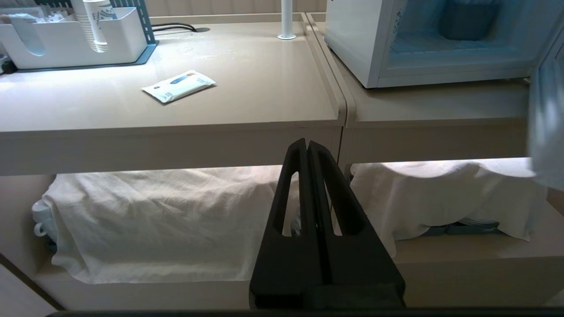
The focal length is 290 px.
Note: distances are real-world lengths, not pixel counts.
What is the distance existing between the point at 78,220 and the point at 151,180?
0.23 m

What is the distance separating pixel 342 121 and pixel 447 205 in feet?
1.68

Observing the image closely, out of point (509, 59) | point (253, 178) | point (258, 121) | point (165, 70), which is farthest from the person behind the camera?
point (253, 178)

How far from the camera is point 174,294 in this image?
85.9 cm

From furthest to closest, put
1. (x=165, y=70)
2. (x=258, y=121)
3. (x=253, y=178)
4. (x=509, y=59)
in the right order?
(x=253, y=178), (x=165, y=70), (x=509, y=59), (x=258, y=121)

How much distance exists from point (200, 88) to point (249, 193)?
1.014 ft

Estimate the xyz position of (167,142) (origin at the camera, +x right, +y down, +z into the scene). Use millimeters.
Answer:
(-201, -37, 513)

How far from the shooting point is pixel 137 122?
1.653 ft

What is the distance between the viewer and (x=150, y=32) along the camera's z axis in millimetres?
810

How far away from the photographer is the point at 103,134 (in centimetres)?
49.9

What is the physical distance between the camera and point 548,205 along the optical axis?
0.98 metres

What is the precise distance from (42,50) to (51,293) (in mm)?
690

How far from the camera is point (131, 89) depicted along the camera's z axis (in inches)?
23.88

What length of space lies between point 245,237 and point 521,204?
0.76m

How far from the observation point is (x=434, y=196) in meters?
0.79

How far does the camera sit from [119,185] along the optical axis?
0.83 meters

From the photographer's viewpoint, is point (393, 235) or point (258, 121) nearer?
point (258, 121)

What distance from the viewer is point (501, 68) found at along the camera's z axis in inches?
22.52

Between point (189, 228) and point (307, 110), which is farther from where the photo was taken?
point (189, 228)

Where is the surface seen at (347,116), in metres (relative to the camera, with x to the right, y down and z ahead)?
(0.115, -0.080, 0.495)

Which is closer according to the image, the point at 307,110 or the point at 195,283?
the point at 307,110

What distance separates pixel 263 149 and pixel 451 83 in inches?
16.61

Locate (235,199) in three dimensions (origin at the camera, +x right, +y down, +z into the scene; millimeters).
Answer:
(-123, 97, 784)
